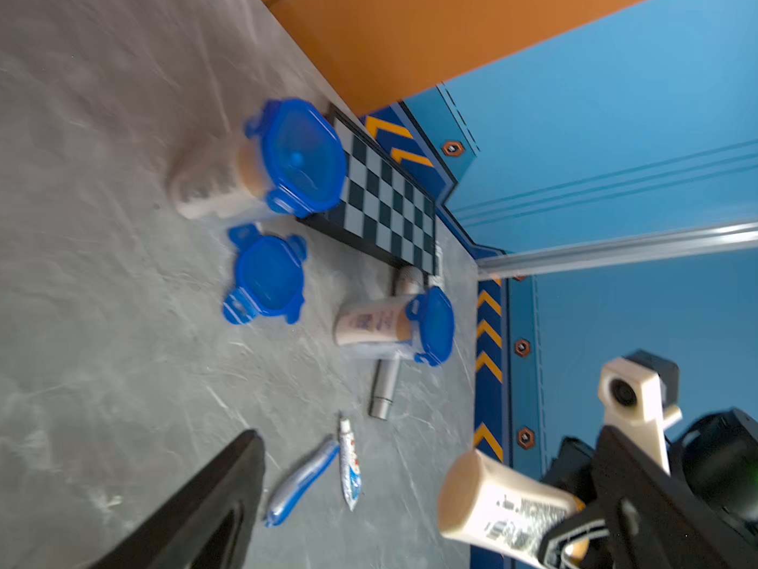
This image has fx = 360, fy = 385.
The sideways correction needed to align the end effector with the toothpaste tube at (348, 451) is 107 millimeters to the left.
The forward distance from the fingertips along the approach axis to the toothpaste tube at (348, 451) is 238 millimeters.
